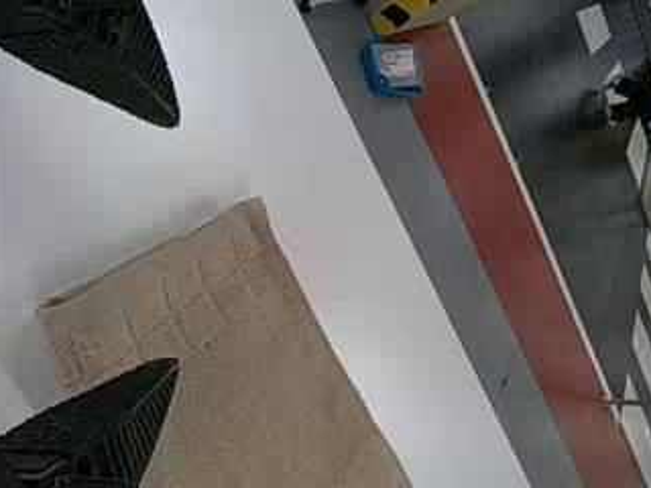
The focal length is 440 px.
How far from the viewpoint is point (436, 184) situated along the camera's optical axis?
2.091 meters

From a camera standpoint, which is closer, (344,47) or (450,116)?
(344,47)

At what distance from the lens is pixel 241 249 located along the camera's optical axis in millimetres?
332

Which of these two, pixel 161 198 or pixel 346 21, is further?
pixel 346 21

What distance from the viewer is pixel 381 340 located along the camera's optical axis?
415mm

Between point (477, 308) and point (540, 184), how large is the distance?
144.9cm

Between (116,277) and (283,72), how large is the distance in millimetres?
237

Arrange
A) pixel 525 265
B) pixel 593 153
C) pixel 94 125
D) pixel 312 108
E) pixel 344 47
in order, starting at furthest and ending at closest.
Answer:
pixel 593 153 > pixel 525 265 > pixel 344 47 > pixel 312 108 > pixel 94 125

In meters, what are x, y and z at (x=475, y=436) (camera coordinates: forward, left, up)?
(0.481, -0.167, -0.215)

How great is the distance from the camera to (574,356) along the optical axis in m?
2.808

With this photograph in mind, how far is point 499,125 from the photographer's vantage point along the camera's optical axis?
2779 mm

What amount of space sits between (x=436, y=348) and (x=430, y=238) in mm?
1532

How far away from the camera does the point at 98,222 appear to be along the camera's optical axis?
273mm

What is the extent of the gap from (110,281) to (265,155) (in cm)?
15.8

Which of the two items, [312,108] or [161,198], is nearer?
[161,198]

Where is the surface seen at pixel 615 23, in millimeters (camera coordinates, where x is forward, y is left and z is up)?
(7025, -4890, 3732)

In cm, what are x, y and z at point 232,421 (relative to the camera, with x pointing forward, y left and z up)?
(29.7, 6.1, -11.8)

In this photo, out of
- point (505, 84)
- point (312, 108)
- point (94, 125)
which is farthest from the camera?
point (505, 84)

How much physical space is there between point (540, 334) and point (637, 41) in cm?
923.5

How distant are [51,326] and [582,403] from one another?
3.248 m

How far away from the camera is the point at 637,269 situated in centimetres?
445.4

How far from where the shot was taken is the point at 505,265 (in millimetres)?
2410

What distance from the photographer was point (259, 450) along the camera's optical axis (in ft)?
0.996
